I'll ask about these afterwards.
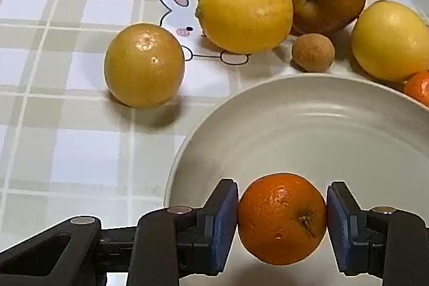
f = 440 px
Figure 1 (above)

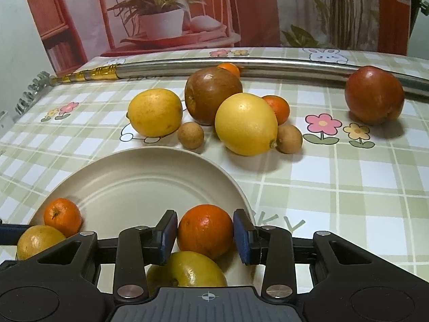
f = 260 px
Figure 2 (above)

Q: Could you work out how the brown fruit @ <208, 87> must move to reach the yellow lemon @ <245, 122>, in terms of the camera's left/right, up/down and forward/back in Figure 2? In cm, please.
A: right: 3.2 centimeters, down: 4.1 centimeters, back: 3.5 centimeters
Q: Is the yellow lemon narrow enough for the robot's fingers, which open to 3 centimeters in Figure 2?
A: no
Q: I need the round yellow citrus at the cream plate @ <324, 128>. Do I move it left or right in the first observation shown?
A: left
